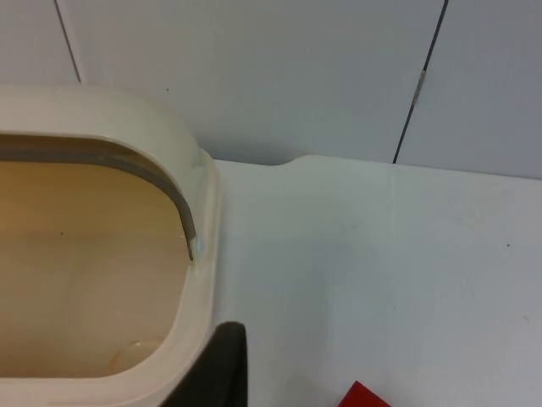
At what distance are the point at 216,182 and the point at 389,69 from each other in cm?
24.8

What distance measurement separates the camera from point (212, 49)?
57.9 cm

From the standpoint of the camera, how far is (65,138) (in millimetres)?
330

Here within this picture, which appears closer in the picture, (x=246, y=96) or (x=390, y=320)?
(x=390, y=320)

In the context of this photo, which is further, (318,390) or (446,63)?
(446,63)

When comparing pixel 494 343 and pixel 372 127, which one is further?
pixel 372 127

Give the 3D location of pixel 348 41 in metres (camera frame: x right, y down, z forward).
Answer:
(0.083, -0.188, 0.549)

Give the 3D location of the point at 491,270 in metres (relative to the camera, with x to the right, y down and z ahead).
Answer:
(0.247, 0.059, 0.580)

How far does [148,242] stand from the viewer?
1.911 feet

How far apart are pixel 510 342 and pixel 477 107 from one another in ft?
0.86

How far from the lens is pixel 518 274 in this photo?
57.9 centimetres

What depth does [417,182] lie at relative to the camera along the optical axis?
0.66m

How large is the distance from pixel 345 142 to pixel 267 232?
164mm

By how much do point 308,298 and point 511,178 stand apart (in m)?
0.33

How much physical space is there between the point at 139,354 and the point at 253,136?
315mm

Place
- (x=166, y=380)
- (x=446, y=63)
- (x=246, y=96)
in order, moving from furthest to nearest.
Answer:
(x=246, y=96) → (x=446, y=63) → (x=166, y=380)

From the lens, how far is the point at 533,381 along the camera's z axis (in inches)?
19.70

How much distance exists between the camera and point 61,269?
56.0 cm

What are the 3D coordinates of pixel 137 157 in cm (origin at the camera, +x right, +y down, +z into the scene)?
(-8.6, -4.0, 33.5)

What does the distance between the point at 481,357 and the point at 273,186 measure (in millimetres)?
303

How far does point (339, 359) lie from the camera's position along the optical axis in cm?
50.7

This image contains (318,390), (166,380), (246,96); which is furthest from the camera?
(246,96)

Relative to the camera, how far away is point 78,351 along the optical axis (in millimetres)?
504
